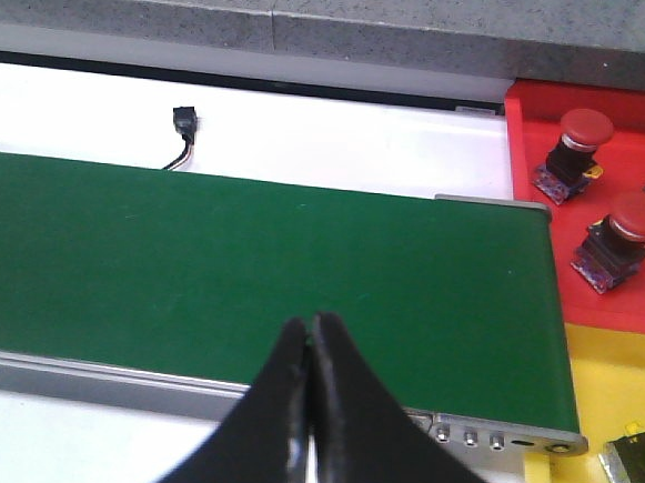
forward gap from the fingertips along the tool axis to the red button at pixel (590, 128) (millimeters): 309
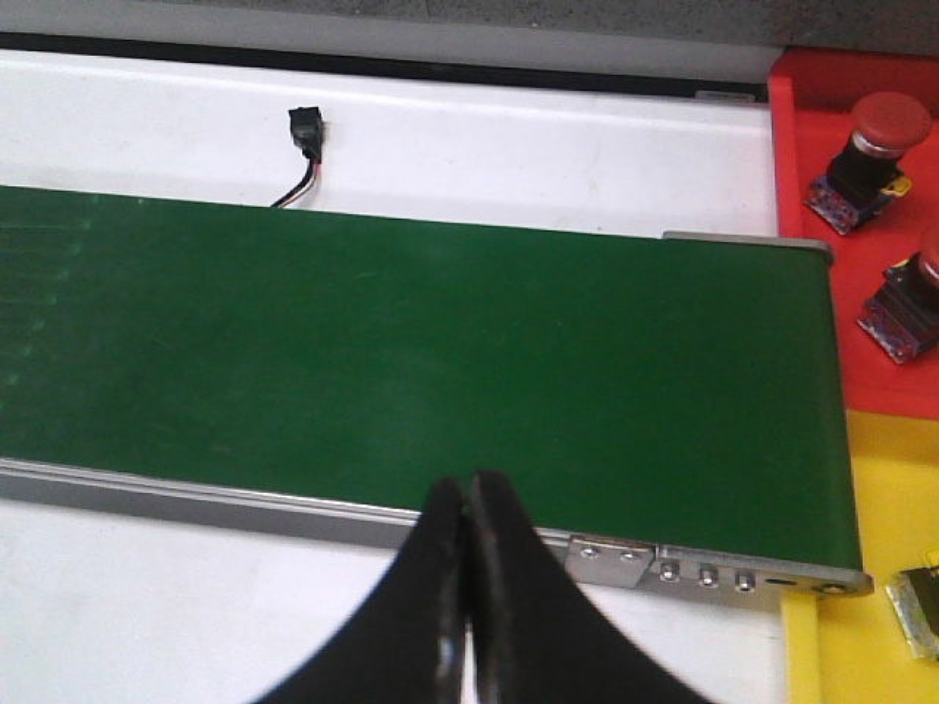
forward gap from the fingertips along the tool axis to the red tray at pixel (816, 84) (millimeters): 385
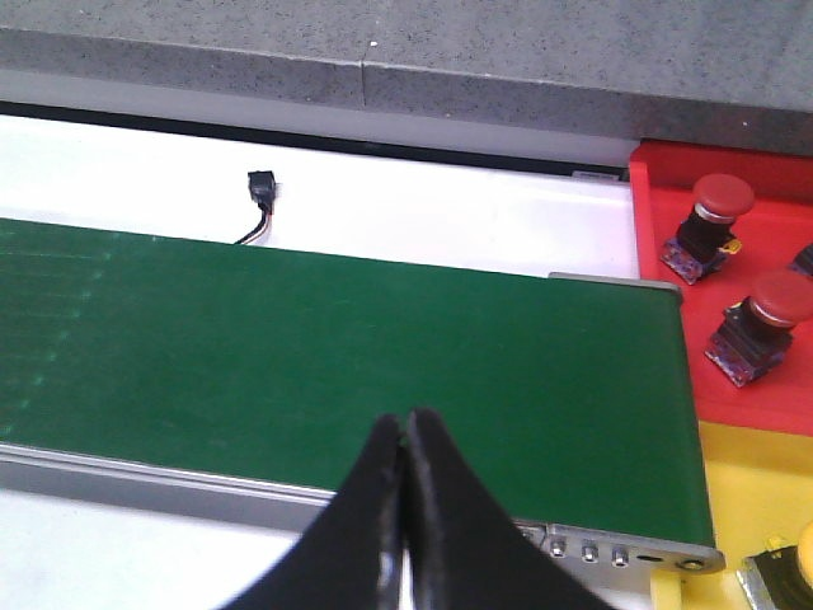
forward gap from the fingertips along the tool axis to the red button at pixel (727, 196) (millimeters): 307
